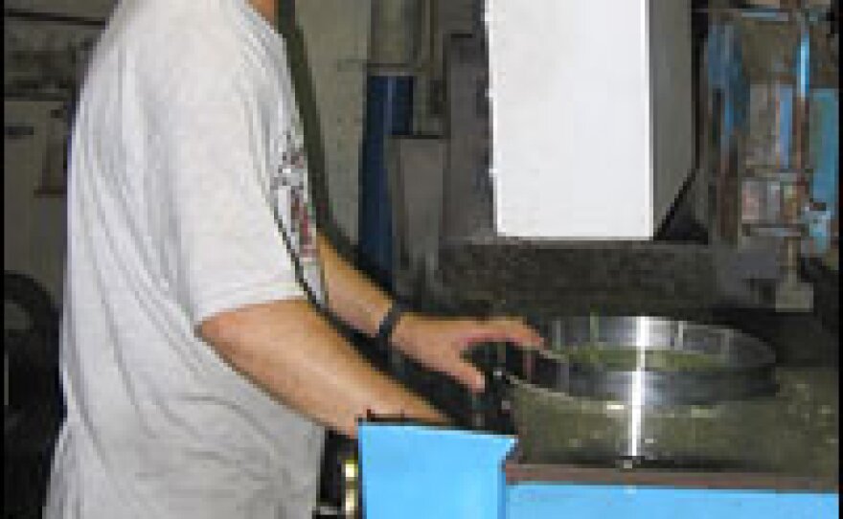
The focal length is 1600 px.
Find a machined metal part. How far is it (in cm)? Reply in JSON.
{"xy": [648, 379], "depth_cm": 180.0}
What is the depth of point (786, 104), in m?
2.589
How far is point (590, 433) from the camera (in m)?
1.790
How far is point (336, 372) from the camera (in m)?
1.846
